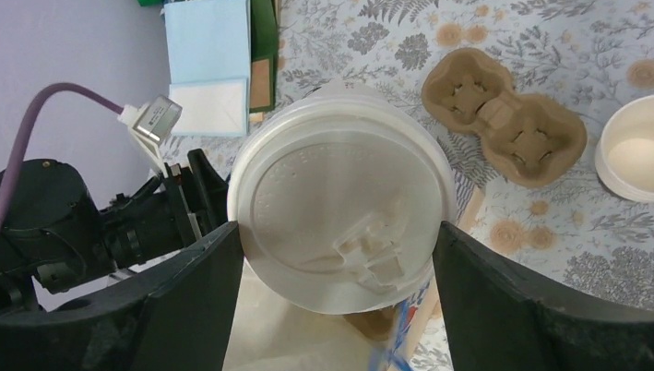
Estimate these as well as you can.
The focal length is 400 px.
Operator: Checking: how far is the spot at pixel (295, 268) from the spot at pixel (434, 197)? Give it in centimeters.
Robot: 5.8
Operator: Checking: how far is the spot at pixel (386, 171) from the spot at pixel (5, 312)? Give it in centimeters.
Robot: 31.1
Operator: Checking: how far is the spot at pixel (331, 254) from the spot at pixel (541, 252)? Give it in centimeters.
Robot: 45.6
Operator: What's the depth of the spot at pixel (357, 112) in this frame? Give it in centimeters.
Robot: 13.3
Operator: depth from camera for the spot at pixel (5, 312)
Give it in centimeters.
Robot: 29.4
Operator: Is the gap between the camera and the spot at pixel (434, 197) smaller than 7.4 cm? Reply YES or NO.
Robot: NO.
